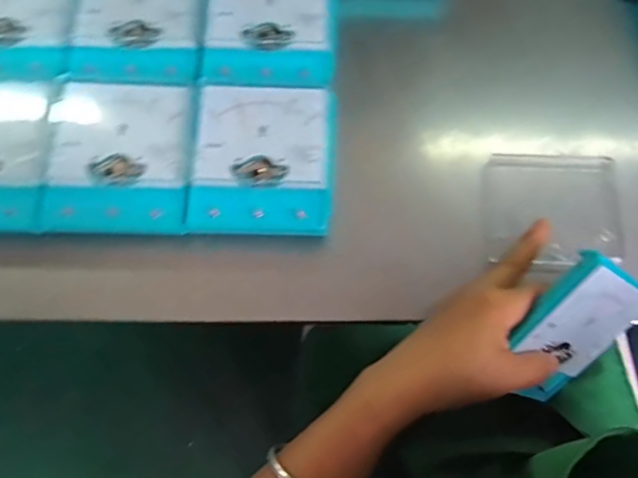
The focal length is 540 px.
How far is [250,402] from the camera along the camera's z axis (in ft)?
3.334

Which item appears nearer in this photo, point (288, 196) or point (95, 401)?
point (288, 196)

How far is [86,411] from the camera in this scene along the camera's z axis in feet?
3.520

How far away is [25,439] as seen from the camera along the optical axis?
108.0 centimetres

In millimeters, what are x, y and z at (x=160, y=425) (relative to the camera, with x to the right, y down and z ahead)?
(-310, 367, 1082)

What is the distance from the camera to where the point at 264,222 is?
0.383 metres

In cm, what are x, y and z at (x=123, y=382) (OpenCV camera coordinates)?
(-37.4, 27.6, 106.6)

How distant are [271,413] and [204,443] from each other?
183 millimetres

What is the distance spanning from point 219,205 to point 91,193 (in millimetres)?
90

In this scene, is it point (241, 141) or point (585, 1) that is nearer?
point (241, 141)

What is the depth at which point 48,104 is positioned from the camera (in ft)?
1.342

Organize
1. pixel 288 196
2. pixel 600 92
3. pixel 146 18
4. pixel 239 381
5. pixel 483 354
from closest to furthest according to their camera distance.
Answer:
1. pixel 483 354
2. pixel 288 196
3. pixel 146 18
4. pixel 600 92
5. pixel 239 381

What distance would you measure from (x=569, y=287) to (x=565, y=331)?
4.0 cm

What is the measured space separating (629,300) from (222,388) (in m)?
0.822

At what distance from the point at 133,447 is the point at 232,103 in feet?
2.947

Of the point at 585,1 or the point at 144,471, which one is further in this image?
the point at 144,471

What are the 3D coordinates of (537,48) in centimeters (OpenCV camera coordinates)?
(21.2, -18.6, 50.8)

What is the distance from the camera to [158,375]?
1.055 metres

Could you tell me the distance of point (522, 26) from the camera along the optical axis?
0.514m

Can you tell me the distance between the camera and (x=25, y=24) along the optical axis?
43.2 cm

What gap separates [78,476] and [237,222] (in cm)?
93.9

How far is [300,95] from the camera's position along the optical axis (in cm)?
40.2

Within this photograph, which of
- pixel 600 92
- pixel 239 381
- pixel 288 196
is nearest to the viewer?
pixel 288 196
